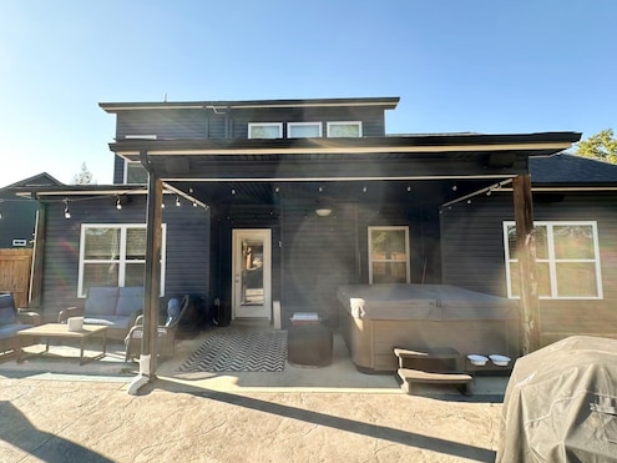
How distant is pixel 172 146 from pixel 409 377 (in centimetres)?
396

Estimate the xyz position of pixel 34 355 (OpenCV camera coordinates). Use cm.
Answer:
(-444, 199, 475)

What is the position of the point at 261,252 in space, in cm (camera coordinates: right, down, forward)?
(-122, 52, 774)

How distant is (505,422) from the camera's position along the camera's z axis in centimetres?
172

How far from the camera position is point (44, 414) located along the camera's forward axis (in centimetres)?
302

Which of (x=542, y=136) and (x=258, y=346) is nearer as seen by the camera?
(x=542, y=136)

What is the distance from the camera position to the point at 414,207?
7.35 meters

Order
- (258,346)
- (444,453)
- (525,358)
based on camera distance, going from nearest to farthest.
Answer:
(525,358) < (444,453) < (258,346)

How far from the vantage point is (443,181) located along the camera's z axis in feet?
18.5

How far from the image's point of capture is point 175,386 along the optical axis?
3791mm

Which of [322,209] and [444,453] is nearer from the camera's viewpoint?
[444,453]

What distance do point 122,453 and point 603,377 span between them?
3.22 m

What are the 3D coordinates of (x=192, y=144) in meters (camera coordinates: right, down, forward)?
(-1.43, -1.07, 3.71)

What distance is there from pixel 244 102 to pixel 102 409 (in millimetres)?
7299

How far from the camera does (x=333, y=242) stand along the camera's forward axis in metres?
7.33

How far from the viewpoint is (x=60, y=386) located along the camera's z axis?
3698 millimetres

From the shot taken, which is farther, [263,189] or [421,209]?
[421,209]

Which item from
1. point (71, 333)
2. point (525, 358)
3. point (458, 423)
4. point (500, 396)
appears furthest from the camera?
point (71, 333)

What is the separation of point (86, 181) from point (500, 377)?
47.5 metres

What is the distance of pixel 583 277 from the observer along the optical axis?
726cm

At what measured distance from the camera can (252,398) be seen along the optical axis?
349 centimetres

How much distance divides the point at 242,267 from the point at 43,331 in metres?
4.05

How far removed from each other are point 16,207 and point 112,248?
1249 cm
